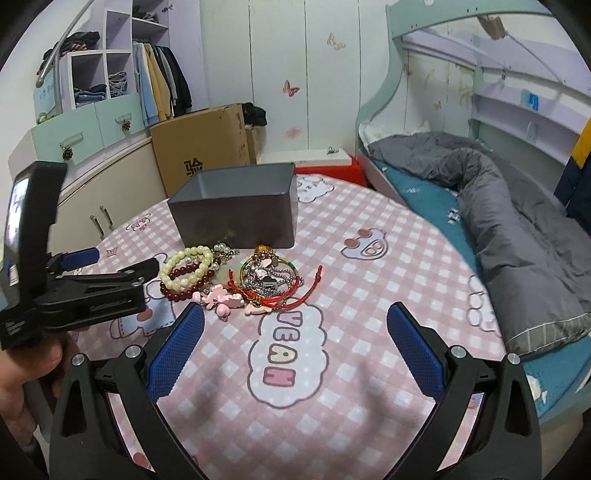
> Of the open gray box near (236, 207) and the point at (420, 283), which lies nearer to the camera?
The point at (420, 283)
> Is the point at (358, 79) or is the point at (114, 285) the farther one from the camera?
The point at (358, 79)
> what's the gap in depth from the point at (410, 184) to the point at (224, 93)
359 millimetres
> Which of these is closer to the viewer: the point at (298, 205) or the pink checked tablecloth near (369, 280)?
The pink checked tablecloth near (369, 280)
> From the camera, how far is the point at (420, 86)?
1300 millimetres
> How far is it from the pink checked tablecloth near (369, 280) over to the open gray box near (236, 207)?
154 millimetres
> Not the pixel distance, the real one: how far is the point at (420, 86) from the point at (298, 205)?
1815 millimetres
